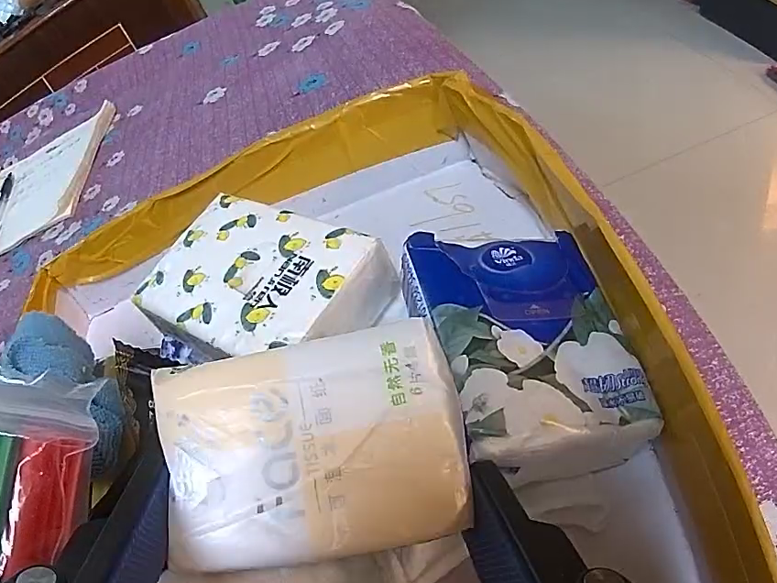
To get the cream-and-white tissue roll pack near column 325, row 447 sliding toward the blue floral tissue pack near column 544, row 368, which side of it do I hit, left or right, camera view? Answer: left
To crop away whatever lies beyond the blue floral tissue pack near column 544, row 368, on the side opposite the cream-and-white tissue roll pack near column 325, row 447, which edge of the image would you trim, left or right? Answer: right
